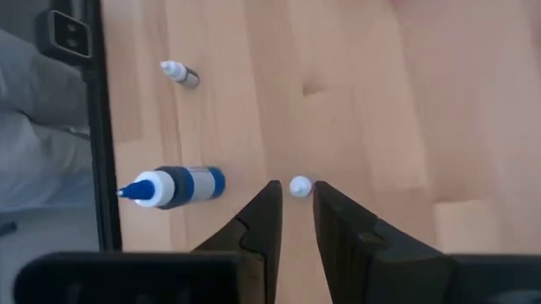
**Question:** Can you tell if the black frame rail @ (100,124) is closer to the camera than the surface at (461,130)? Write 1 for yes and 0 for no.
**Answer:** 0

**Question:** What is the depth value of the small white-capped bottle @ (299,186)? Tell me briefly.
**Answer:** Approximately 25.2 cm.

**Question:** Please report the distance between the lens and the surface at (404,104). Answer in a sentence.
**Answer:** I'd say 24.4 cm.

